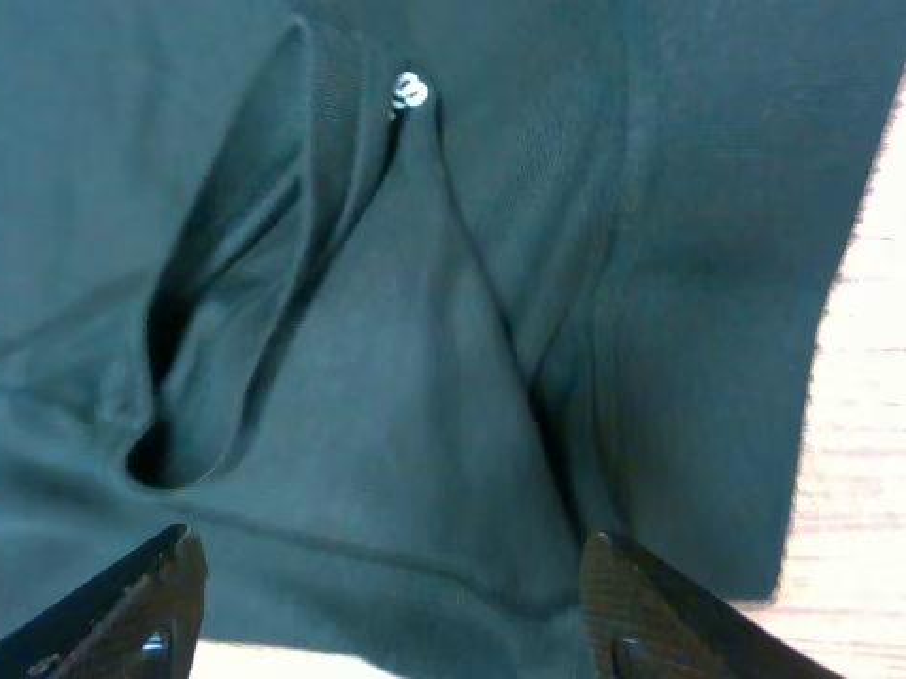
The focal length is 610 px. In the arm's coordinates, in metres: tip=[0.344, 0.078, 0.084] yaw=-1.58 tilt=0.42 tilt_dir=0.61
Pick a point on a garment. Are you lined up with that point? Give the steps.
Garment: pixel (276, 312)
Where the gripper would land: (460, 439)
Error right in the image ≈ -0.054 m
Error up in the image ≈ 0.034 m
Image right, in the arm's axes = (cos(yaw), sin(yaw)) = (cos(-1.58), sin(-1.58)) = (-0.009, -1.000)
Image up, in the arm's axes = (-sin(yaw), cos(yaw)) = (1.000, -0.009)
Move = error right × image right + error up × image up = -0.054 × (-0.009, -1.000) + 0.034 × (1.000, -0.009) = (0.034, 0.054) m
Target = tip + move = (0.344, 0.078) + (0.034, 0.054) = (0.378, 0.132) m
Length of the move = √(0.034² + 0.054²) = 0.064 m
Lined up (within 0.02 m)? 0.064 ≥ 0.02, so no
